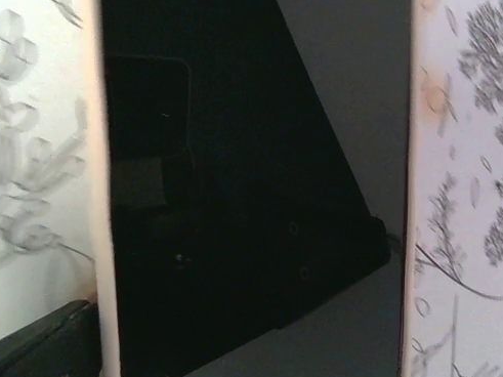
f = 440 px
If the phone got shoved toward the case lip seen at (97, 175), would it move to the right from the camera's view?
No.

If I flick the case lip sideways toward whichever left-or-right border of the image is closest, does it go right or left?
Left.

